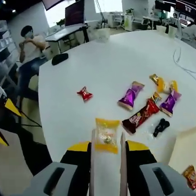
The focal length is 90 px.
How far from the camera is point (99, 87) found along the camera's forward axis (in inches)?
10.73

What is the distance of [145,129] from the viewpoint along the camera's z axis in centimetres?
17.6

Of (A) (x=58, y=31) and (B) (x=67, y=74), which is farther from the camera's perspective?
(A) (x=58, y=31)

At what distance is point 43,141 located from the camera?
948mm

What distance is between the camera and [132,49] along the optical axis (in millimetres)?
388

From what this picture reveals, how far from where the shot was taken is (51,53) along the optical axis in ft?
8.241

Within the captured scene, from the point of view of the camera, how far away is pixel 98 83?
0.284 meters

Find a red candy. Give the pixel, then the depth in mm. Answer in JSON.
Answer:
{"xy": [84, 94], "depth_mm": 252}

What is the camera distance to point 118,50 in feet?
1.288

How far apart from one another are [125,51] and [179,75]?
26.1 centimetres

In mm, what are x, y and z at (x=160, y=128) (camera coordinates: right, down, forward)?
(135, 67, 160)

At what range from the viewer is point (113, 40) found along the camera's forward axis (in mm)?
488

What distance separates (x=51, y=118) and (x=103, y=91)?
0.172m

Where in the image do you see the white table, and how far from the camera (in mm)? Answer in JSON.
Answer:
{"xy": [76, 78], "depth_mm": 321}

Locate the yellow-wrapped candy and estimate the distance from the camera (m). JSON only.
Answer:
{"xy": [107, 135], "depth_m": 0.170}

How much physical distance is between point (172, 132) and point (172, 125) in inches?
0.67

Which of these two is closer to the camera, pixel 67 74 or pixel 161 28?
pixel 67 74

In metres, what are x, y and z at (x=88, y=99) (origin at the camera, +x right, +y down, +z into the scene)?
(-0.026, 0.005, 0.253)

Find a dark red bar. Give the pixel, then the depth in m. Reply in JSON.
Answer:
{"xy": [141, 116], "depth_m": 0.183}

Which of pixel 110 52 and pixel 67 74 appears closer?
pixel 67 74

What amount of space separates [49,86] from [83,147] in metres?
0.314
